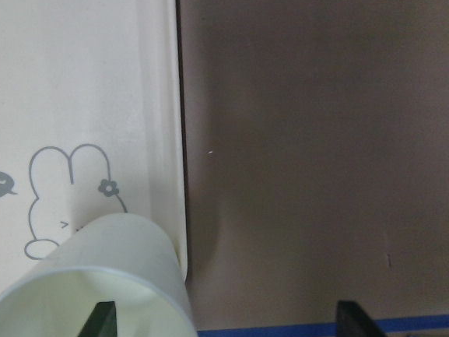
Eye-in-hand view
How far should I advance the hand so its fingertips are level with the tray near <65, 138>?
About 3.4 centimetres, forward only.
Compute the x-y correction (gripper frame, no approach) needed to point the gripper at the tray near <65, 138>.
The alignment correction needed for the tray near <65, 138> in gripper coordinates is 8.3 centimetres to the left and 7.5 centimetres up.
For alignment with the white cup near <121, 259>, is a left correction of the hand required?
Yes
